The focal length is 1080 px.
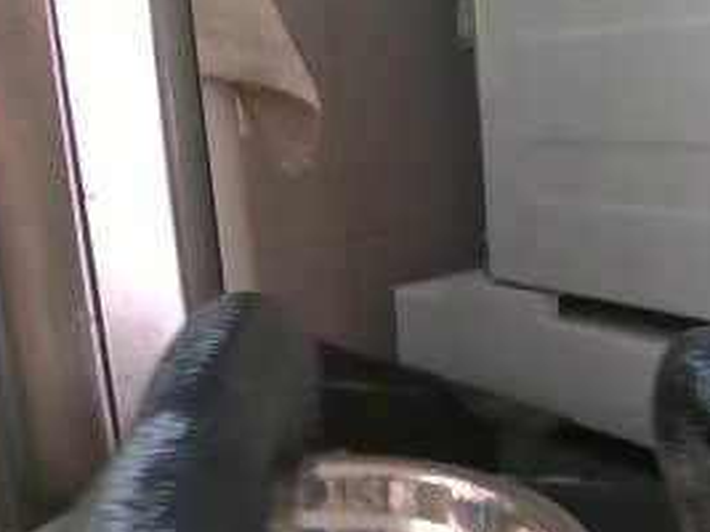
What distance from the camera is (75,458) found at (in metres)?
0.386

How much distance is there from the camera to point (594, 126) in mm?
526

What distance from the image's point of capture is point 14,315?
0.376 meters

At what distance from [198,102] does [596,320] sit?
253 mm

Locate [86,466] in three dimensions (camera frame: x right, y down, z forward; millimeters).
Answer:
(-99, 73, 387)

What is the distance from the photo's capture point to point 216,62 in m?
0.503

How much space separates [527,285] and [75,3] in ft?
1.003

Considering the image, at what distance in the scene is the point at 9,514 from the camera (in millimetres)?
384

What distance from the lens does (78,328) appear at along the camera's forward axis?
15.03 inches

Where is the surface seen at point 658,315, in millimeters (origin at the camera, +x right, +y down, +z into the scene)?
(149, 24, 525)

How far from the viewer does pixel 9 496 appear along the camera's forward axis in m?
0.383

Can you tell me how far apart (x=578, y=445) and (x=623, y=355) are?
0.217 feet

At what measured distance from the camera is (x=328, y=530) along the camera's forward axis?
30.2 centimetres

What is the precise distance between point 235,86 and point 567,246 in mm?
188

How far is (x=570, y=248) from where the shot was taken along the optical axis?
552mm

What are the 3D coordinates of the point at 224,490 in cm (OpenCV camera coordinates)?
(-0.8, 1.4, 6.5)
